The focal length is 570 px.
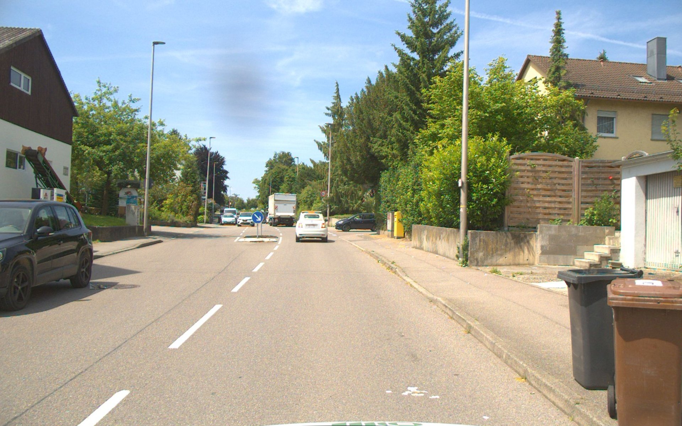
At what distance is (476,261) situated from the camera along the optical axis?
48.9ft

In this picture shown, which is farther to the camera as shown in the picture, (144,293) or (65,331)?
(144,293)

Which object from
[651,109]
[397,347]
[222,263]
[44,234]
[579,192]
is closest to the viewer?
[397,347]

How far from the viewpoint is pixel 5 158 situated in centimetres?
2301

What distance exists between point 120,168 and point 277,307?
24876 millimetres

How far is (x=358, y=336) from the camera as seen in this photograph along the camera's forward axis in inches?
274

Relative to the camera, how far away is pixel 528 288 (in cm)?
1066

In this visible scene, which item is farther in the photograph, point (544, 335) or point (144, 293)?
point (144, 293)

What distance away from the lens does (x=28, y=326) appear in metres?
7.59

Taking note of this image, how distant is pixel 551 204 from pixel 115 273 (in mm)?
11344

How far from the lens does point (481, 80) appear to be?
21.3m

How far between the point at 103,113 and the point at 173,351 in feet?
95.2

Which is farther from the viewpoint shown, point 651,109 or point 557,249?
point 651,109

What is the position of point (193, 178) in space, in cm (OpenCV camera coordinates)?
(-1493, -287, 5599)

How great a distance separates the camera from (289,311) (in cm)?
868

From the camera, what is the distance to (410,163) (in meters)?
29.9

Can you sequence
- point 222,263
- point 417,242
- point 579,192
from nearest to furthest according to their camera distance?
point 579,192 < point 222,263 < point 417,242

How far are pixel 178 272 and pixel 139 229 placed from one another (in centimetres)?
1667

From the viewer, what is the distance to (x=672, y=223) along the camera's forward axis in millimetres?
12709

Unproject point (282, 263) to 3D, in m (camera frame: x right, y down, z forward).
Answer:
(-1.88, 1.50, 16.69)

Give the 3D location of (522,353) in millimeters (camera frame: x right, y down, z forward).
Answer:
(1751, 1365, 5711)

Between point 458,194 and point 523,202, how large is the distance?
1.73 metres

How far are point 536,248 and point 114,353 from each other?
1155 centimetres
